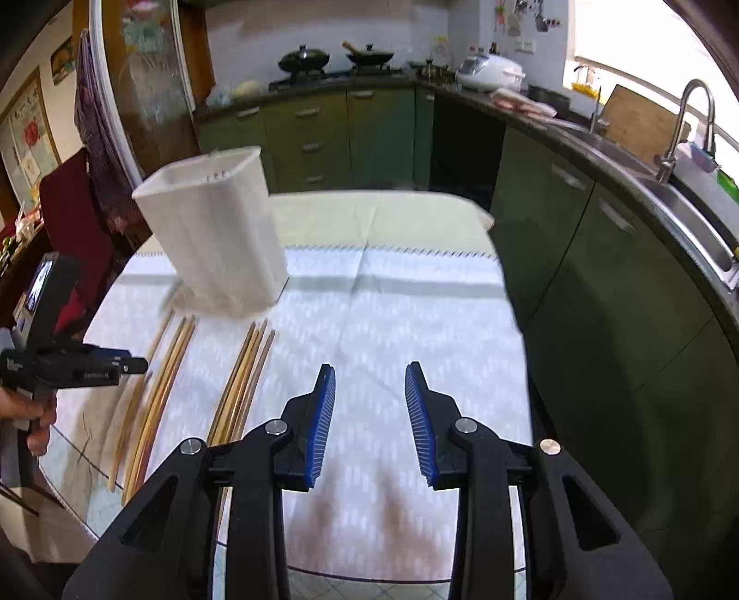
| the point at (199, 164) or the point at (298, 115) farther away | point at (298, 115) |
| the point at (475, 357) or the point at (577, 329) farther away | point at (577, 329) |
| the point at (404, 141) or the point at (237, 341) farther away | point at (404, 141) |
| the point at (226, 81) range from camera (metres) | 1.34 |
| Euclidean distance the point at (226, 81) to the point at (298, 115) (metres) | 0.78 |
